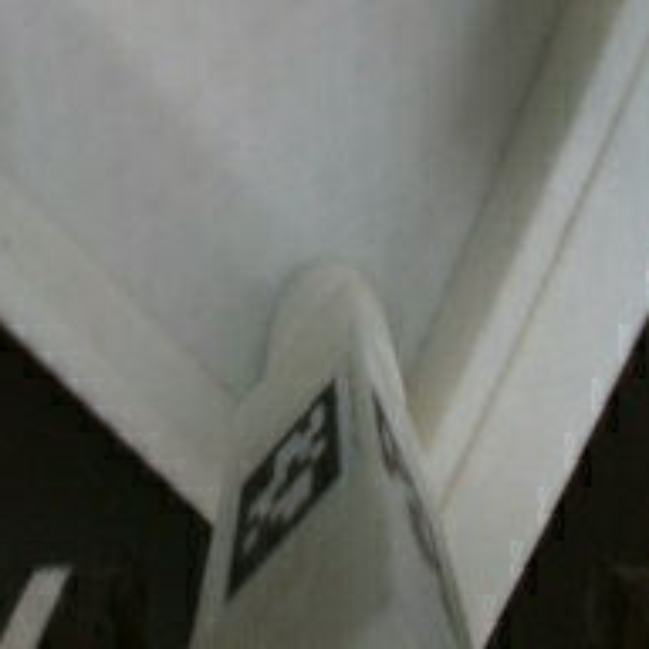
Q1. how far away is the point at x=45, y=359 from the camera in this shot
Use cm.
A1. 12.0 centimetres.

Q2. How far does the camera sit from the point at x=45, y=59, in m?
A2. 0.129 metres.

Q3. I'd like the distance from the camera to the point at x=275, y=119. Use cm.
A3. 13.2 centimetres.

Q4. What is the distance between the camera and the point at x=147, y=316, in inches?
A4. 5.5 inches.

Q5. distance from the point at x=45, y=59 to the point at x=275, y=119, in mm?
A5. 55 millimetres.

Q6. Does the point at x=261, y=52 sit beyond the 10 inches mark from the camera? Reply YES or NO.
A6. NO.

